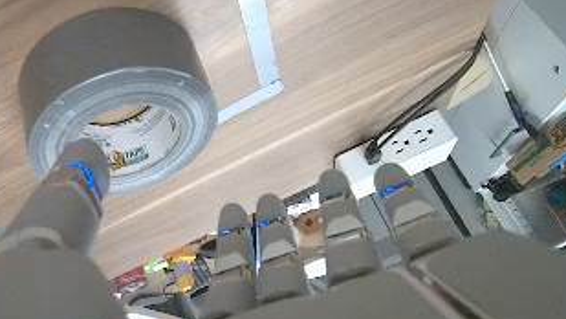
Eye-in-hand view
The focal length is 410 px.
i need the depth for the spot at 491,33
Answer in millimetres. Return JSON.
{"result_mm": 1736}
The tape at pixel 118,98 closer than 180 mm to the lens? Return JSON.
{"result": false}
How far is the spot at 486,187 from where the picture was taken (millimetres)? Return JSON.
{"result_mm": 2262}
Could you estimate how far the spot at 187,138 is from the camera (millimetres)? Return JSON.
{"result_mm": 309}
